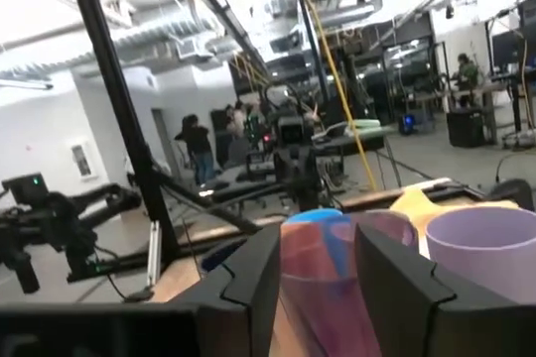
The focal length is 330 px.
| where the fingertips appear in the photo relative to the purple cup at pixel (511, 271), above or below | above |
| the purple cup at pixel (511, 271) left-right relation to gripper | right |
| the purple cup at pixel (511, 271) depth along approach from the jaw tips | 71 mm |
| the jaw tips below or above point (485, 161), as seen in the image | below |
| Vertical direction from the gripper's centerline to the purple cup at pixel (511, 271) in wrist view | down |
